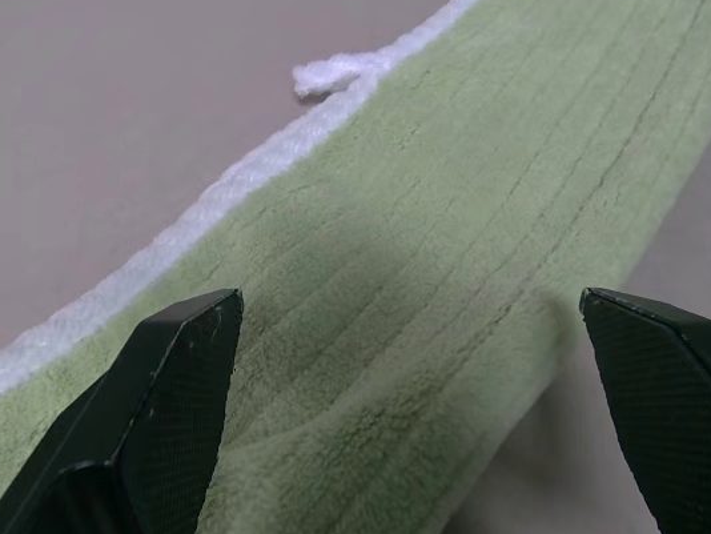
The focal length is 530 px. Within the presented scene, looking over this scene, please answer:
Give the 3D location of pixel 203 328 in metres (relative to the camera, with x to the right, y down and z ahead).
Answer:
(-0.024, 0.010, 0.082)

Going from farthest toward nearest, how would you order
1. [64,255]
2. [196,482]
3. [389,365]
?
[64,255], [389,365], [196,482]

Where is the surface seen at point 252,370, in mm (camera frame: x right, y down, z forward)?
(-20, 21, 104)

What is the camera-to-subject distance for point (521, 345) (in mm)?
107

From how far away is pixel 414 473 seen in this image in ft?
0.30

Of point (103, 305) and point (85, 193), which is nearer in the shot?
point (103, 305)

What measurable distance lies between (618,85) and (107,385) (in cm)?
14.6

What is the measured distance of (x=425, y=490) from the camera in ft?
0.30

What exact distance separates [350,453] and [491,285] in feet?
0.16

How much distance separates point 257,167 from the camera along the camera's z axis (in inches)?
5.47

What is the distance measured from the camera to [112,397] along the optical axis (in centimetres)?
6.4

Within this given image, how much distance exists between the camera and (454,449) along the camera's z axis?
95mm

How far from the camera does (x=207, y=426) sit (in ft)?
0.26

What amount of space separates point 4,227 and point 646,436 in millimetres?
185

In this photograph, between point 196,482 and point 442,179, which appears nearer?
point 196,482

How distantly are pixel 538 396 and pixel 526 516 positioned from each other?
2.3 cm

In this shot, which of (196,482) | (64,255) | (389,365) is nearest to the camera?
(196,482)

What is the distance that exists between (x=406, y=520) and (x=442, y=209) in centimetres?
7.0

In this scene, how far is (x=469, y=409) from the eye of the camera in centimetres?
9.9

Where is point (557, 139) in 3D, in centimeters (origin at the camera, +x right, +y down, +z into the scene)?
(5.3, -3.3, 13.6)

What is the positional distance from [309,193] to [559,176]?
0.06m

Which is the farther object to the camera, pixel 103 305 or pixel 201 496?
pixel 103 305

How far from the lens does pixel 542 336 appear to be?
10.9 cm
